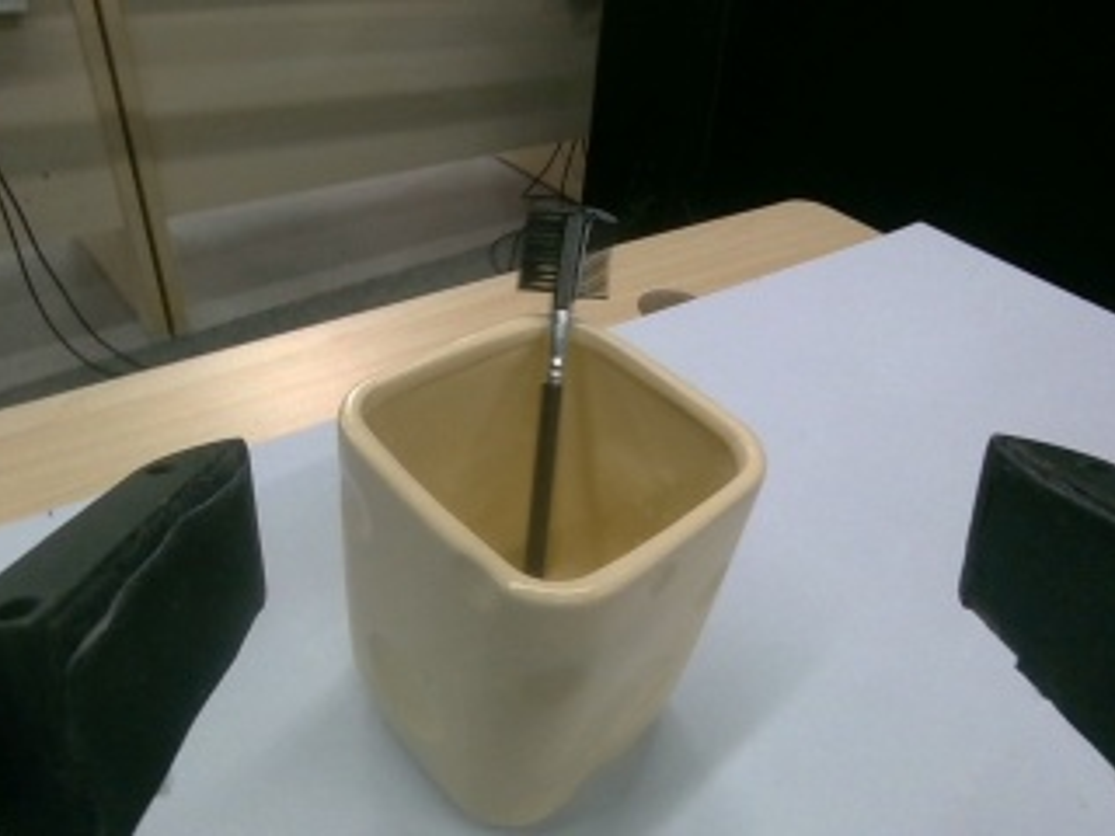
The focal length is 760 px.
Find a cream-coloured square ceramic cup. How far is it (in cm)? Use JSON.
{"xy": [520, 670], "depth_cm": 15.1}
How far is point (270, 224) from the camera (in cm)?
151.8
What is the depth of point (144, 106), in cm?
118.3
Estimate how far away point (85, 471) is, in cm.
31.8
